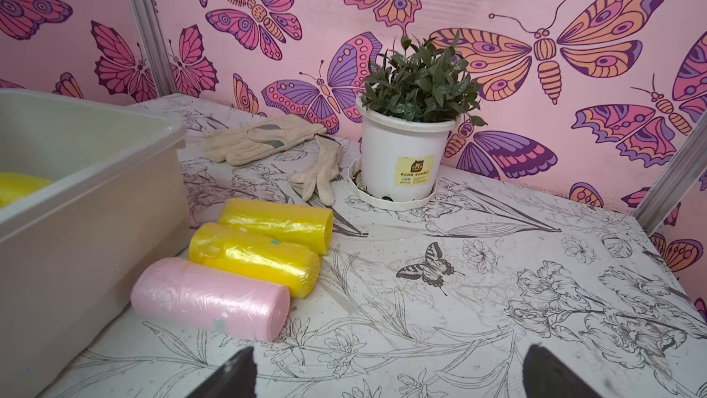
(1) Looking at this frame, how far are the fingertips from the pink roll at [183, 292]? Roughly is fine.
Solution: 10 in
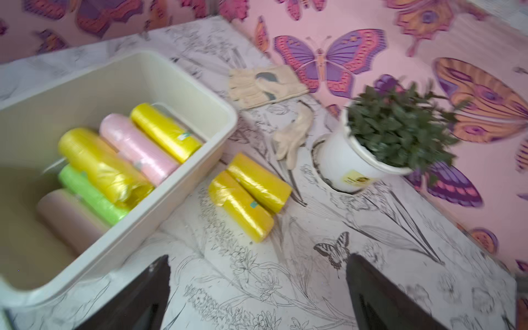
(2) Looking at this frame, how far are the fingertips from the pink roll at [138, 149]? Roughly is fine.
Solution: 11 in
